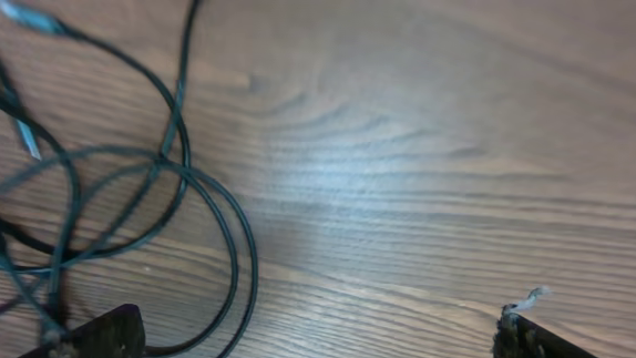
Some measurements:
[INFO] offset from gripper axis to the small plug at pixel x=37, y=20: 177 millimeters left, then 75 millimeters up
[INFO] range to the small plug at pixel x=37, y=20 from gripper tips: 259 millimeters
